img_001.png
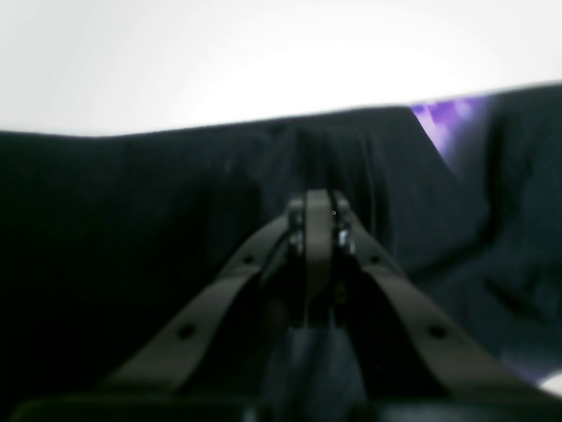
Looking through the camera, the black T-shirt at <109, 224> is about fourteen centimetres away.
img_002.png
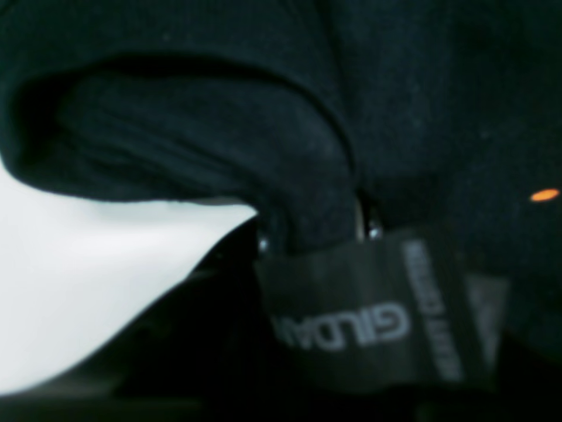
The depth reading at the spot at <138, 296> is thirteen centimetres.
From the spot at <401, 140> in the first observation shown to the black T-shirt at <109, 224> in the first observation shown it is fifteen centimetres.
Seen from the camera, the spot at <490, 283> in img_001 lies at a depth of seventeen centimetres.
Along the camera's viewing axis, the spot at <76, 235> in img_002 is twelve centimetres out.
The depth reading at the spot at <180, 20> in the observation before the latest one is sixteen centimetres.
